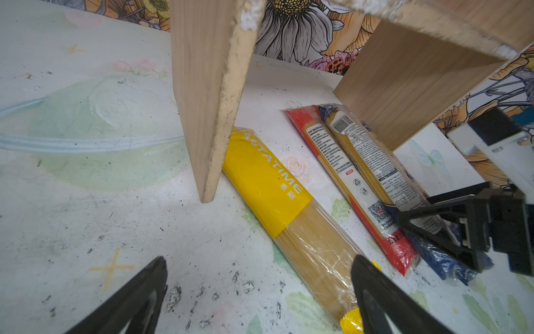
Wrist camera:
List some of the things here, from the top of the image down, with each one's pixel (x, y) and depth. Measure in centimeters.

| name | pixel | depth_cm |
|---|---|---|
| wooden shelf | [423, 56] | 32.1 |
| red pasta package | [383, 228] | 25.9 |
| yellow spaghetti package | [322, 254] | 20.0 |

